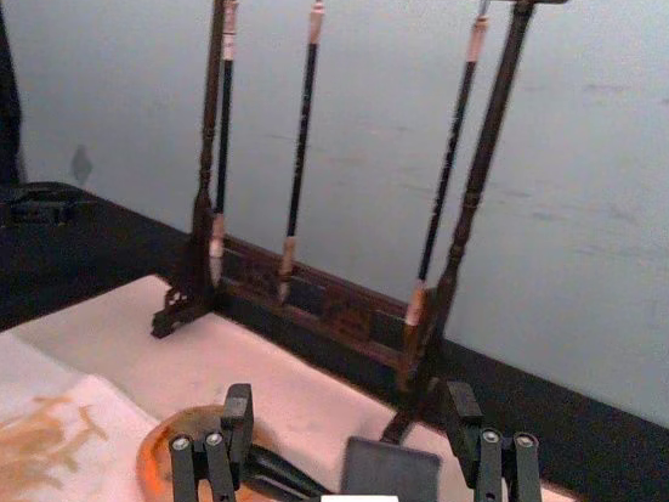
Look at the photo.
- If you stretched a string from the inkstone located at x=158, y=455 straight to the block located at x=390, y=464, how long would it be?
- Approximately 15.9 centimeters
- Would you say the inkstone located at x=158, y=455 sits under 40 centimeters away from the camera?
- Yes
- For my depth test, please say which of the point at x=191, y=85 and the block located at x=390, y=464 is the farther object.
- The point at x=191, y=85
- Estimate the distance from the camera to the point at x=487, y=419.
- Approximately 43.2 centimeters
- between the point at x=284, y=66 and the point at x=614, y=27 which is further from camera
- The point at x=284, y=66
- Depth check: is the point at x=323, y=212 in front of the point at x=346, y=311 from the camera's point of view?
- No
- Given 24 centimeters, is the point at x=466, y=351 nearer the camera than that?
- No
